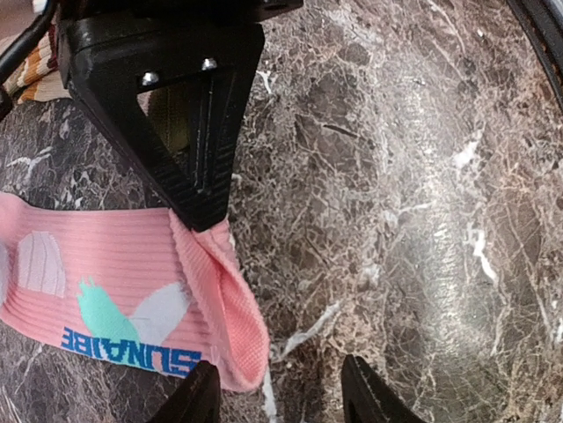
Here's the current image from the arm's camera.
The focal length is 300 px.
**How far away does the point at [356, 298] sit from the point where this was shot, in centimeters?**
The point at [356, 298] sits 12.5 centimeters from the camera.

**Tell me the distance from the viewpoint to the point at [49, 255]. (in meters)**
The camera sees the point at [49, 255] at a depth of 0.152 meters.

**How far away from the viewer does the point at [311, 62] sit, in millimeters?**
Relative to the camera, the point at [311, 62] sits at a depth of 149 millimeters.

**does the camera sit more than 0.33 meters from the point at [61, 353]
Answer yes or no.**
no

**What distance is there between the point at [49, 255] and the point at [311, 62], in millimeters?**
The estimated distance from the point at [311, 62] to the point at [49, 255] is 194 millimeters.

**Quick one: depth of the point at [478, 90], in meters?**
The camera is separated from the point at [478, 90] by 0.129 meters.

